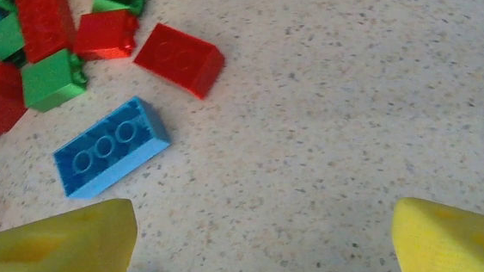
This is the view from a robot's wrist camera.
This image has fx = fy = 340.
Trimming one side off the image so that the blue lego located at (110, 145) stays in, which side goes, the right or left?
A. right
B. left
A
A scanner reads this picture one horizontal line at a time, beginning with the bottom line. Which of the blue lego located at (110, 145) or the red lego located at (180, 58) does it reach first?
A. the red lego
B. the blue lego
B
Suppose the picture were reflected as in a mirror. Where would the gripper sit relative to the red lego located at (180, 58), right or left?
A. right
B. left
B
Because of the blue lego located at (110, 145), which side of the frame is the risky lane, left or right?
A. left
B. right
A
